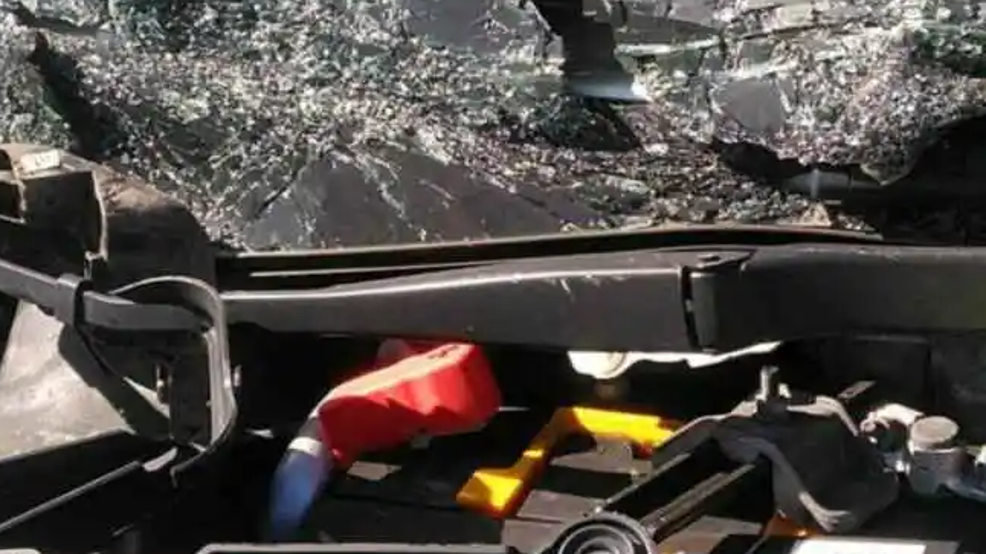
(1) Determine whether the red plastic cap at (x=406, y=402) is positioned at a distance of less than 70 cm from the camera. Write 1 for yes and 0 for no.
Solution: 0
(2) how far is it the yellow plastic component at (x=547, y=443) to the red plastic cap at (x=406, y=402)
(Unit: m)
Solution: About 0.072 m
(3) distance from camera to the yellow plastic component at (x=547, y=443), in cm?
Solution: About 152.8 cm
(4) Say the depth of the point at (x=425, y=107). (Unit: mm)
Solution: About 1549 mm
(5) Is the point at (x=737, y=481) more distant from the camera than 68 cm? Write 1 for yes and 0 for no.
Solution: 1
